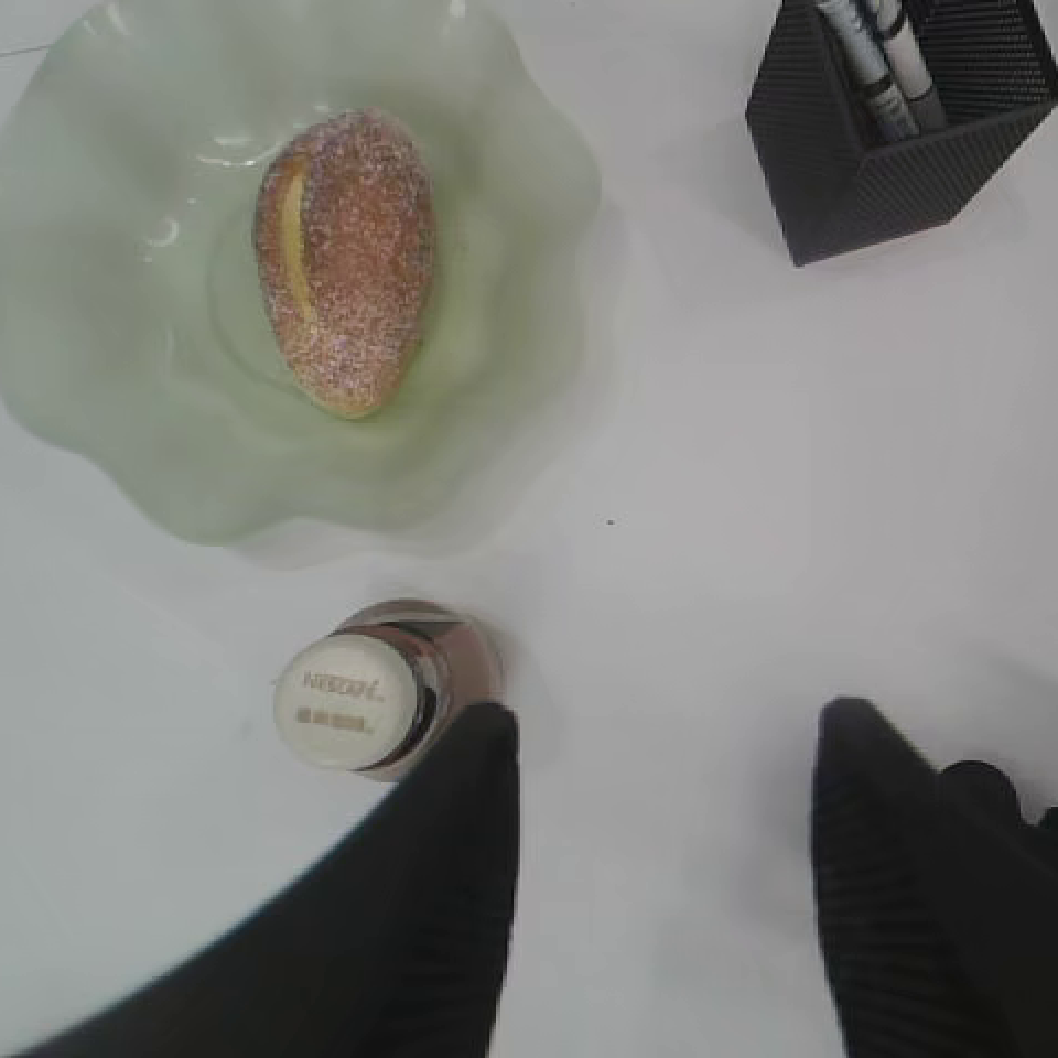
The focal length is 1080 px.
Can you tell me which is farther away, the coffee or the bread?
the bread

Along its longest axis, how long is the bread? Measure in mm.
about 112mm

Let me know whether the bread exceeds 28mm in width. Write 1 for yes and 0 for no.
1

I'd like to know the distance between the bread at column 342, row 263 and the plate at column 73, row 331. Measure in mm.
about 104mm

